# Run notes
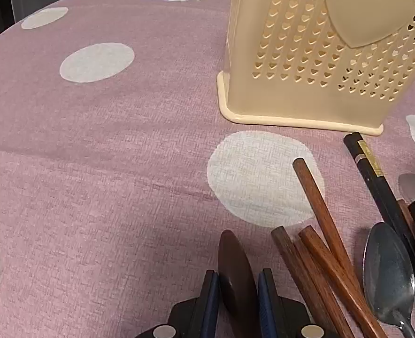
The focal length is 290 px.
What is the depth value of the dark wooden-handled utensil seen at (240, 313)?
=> 109 millimetres.
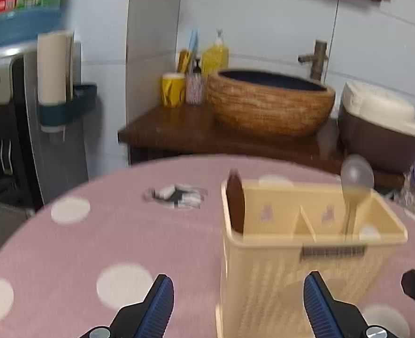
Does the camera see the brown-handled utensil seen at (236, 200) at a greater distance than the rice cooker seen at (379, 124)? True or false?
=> False.
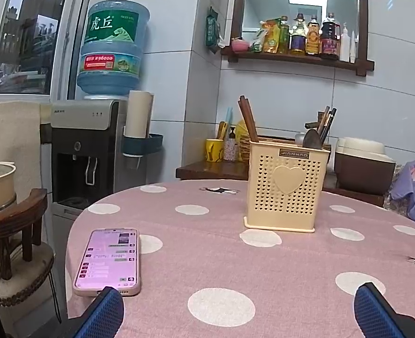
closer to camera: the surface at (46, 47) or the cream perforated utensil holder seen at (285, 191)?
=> The cream perforated utensil holder seen at (285, 191).
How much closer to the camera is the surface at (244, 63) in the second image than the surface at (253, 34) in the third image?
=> 356 millimetres.
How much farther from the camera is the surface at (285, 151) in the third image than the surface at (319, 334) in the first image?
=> 414 millimetres.
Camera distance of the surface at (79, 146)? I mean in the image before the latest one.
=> 868 millimetres.
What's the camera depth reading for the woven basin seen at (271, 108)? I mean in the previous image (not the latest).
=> 688 millimetres.
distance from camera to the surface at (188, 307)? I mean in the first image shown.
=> 89 millimetres.
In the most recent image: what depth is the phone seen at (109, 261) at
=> 326 millimetres.
